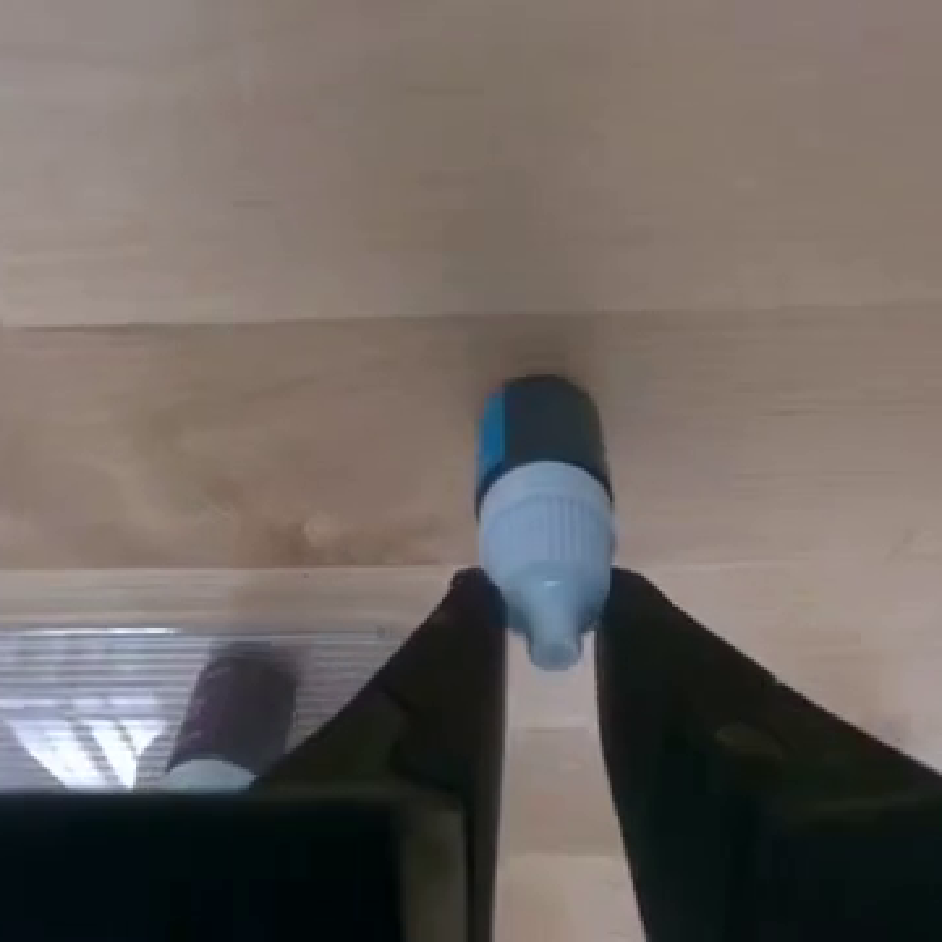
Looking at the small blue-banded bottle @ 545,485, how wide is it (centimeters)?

1.6

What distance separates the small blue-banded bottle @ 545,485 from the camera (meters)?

0.105

